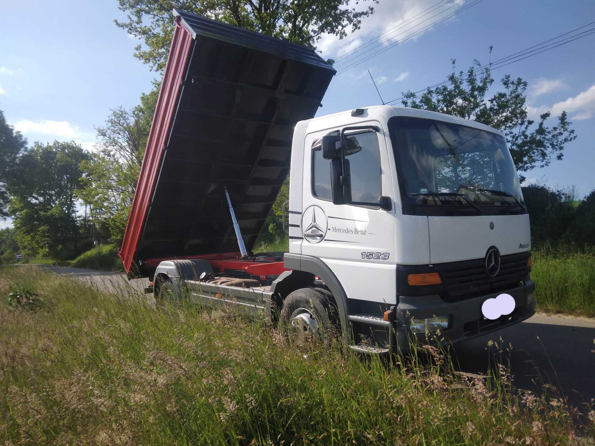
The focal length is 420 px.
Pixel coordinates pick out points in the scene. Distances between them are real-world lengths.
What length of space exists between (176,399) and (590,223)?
11737mm

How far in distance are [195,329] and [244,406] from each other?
1.64 metres

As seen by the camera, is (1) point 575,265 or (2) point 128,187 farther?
(2) point 128,187

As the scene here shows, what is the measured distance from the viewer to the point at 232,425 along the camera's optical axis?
7.76ft

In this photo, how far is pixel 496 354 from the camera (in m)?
4.62

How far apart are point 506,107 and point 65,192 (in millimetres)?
53092

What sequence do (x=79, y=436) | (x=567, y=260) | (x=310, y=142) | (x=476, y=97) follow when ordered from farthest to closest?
(x=476, y=97) > (x=567, y=260) > (x=310, y=142) > (x=79, y=436)

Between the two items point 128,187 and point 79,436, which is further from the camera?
point 128,187

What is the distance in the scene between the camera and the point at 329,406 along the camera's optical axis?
2.50 m

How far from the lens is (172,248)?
738cm

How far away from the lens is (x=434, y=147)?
397 cm

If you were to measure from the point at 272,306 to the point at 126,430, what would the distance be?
2.31 metres

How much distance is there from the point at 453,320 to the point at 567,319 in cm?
360

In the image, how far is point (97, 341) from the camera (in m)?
4.06

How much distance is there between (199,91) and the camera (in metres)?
5.61

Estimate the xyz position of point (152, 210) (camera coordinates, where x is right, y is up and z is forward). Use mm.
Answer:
(-2271, 188, 6535)

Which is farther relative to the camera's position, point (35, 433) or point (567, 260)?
point (567, 260)

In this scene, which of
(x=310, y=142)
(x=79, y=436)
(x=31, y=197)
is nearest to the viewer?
(x=79, y=436)

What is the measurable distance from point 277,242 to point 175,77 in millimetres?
12776

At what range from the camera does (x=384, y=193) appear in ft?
12.0

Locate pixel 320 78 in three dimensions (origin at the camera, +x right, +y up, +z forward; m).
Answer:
(0.35, 2.15, 6.22)

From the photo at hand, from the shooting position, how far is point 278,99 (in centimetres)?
610

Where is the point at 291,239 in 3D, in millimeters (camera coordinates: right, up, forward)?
(-66, -179, 4648)
